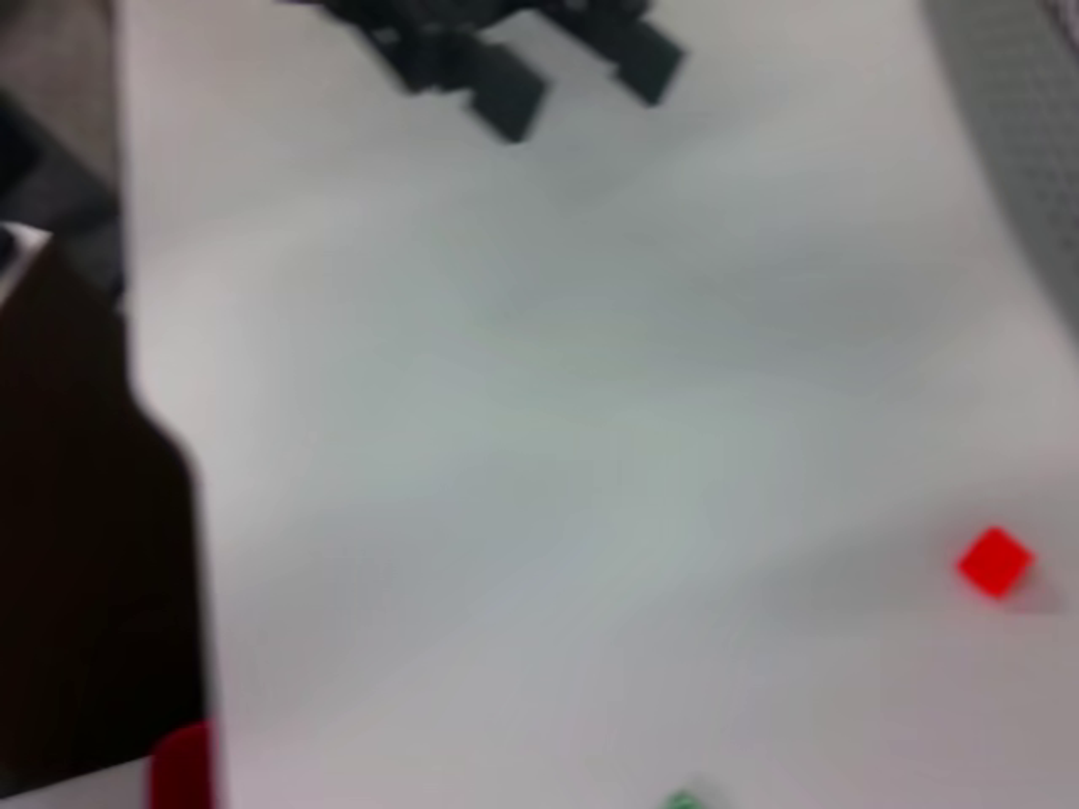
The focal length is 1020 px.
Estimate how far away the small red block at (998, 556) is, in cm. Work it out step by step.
True span ≈ 1.8 cm
Opposite edges: (977, 585), (1012, 540)
Span in the image = sqrt((1012 - 977)^2 + (585 - 540)^2) = 57 px
Distance from the camera = focal length * true span / span in the image = 1020 * 1.8 / 57 = 32.2 cm
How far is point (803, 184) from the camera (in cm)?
41.6
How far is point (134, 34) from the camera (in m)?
0.54
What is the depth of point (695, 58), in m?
0.46
